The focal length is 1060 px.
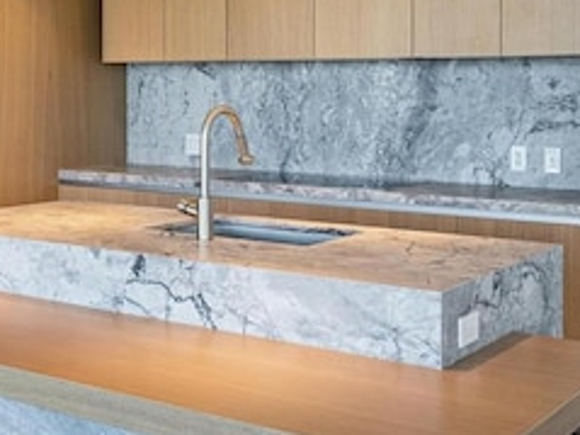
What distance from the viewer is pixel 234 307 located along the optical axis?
286 cm

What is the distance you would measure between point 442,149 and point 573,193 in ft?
2.21

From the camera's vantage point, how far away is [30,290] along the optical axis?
10.6 ft

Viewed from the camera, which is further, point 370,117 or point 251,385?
point 370,117

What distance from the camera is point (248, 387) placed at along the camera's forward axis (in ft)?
7.84

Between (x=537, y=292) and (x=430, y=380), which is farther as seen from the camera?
(x=537, y=292)

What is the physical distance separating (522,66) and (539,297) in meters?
2.12

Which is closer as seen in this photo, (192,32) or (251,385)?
(251,385)

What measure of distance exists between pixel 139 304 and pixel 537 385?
3.62 ft

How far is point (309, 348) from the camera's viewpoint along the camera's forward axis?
2.74 meters

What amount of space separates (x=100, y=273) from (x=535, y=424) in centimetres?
135

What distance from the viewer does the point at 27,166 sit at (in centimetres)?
546

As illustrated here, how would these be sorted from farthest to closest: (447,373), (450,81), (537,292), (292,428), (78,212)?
1. (450,81)
2. (78,212)
3. (537,292)
4. (447,373)
5. (292,428)

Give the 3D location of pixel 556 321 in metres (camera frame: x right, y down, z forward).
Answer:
(0.76, 0.29, 3.29)

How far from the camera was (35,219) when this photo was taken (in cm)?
361

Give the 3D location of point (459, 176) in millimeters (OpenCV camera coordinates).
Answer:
(788, -204, 5209)

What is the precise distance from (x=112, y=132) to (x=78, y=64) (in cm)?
50

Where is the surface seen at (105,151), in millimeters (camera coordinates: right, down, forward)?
(-1060, -373, 6049)

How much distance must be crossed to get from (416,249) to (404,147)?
2.22 metres

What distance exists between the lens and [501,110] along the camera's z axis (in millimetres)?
5097

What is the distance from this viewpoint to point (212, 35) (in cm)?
542

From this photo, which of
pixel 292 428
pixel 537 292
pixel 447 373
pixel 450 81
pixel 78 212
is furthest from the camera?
pixel 450 81

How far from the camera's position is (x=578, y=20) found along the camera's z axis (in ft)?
14.7
